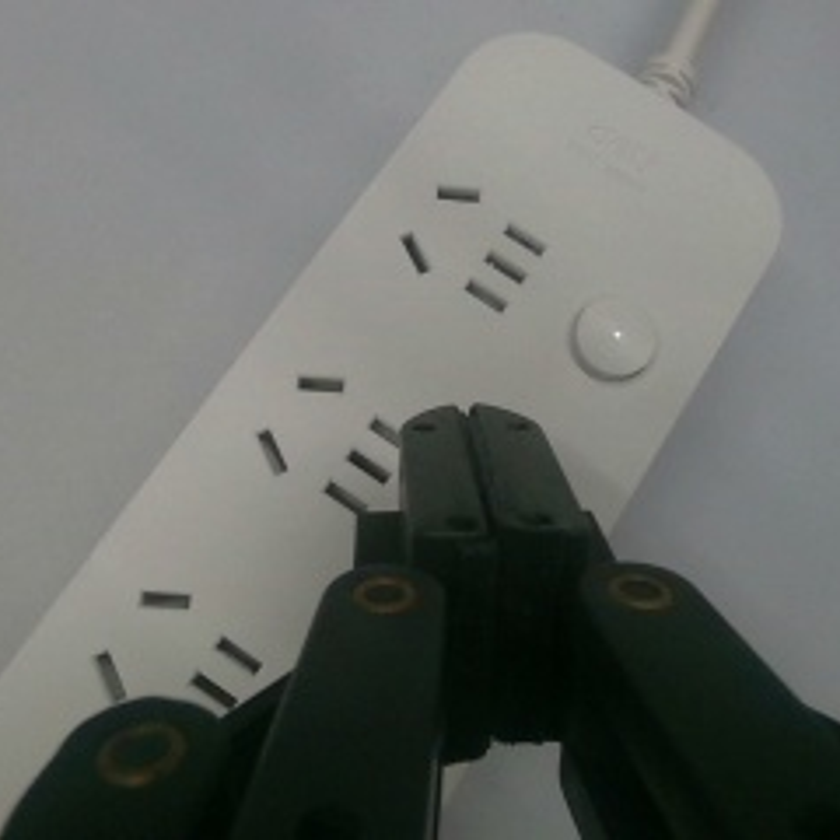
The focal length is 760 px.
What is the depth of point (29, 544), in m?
0.148
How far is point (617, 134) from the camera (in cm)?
13.8
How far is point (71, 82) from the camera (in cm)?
16.8
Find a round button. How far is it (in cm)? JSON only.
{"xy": [614, 337], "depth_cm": 12.9}
